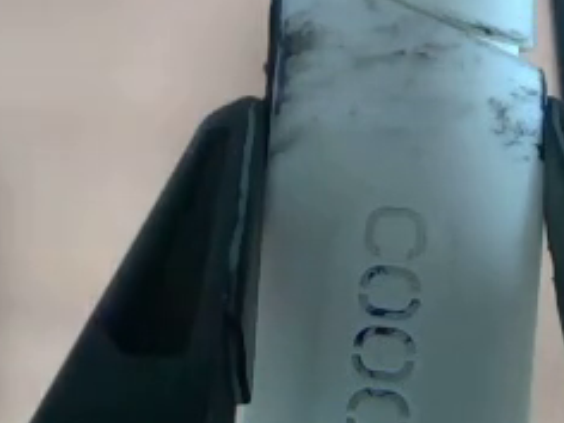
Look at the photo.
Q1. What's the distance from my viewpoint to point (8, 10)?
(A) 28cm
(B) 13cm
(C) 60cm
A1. C

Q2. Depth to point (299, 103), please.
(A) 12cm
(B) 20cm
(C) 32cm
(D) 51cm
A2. A

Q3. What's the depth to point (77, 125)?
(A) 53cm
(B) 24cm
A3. A

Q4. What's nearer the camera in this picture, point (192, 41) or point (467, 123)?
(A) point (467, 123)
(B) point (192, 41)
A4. A

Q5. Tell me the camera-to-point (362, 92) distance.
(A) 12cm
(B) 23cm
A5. A

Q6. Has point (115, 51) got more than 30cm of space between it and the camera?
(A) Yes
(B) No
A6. A

